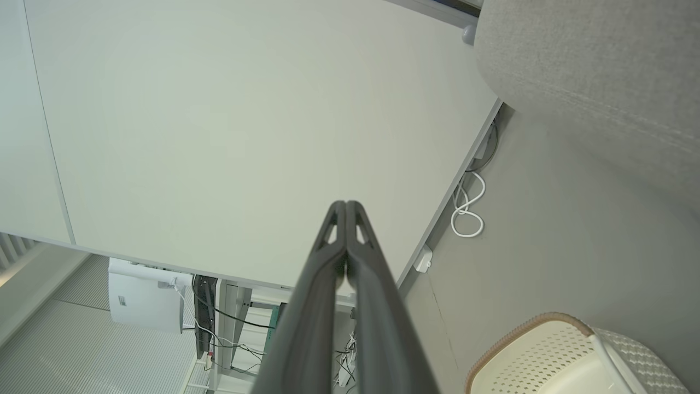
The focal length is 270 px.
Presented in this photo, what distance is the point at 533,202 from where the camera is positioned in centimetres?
61.4

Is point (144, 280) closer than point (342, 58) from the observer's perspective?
No

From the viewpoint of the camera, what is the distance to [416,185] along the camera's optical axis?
2.706 ft

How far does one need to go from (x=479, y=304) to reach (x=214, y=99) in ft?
2.867

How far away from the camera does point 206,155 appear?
0.745 metres

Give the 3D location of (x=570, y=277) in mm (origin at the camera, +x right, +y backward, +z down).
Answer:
(425, -491, 157)

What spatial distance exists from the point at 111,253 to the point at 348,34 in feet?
3.445

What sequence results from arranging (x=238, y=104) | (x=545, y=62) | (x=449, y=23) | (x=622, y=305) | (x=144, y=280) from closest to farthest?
(x=545, y=62) < (x=622, y=305) < (x=449, y=23) < (x=238, y=104) < (x=144, y=280)

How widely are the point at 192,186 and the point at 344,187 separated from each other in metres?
0.455

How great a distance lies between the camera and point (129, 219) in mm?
843

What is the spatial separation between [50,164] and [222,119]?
0.552 m

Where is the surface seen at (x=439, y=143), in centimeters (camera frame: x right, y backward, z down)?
(26.0, -75.8, -14.6)

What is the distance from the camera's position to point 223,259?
950 millimetres

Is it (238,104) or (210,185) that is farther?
(210,185)

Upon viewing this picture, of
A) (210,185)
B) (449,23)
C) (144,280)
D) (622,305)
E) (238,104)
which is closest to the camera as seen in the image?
(622,305)

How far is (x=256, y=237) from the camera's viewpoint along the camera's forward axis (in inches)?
35.57

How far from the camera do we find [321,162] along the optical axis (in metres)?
0.772

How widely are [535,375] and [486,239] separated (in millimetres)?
346

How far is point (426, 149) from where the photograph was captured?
2.508ft

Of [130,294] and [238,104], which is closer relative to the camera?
[238,104]

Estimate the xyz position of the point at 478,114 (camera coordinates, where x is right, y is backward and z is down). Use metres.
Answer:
(0.357, -0.720, -0.219)

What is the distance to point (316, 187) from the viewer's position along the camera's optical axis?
81.4 centimetres

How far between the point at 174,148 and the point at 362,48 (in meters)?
0.566
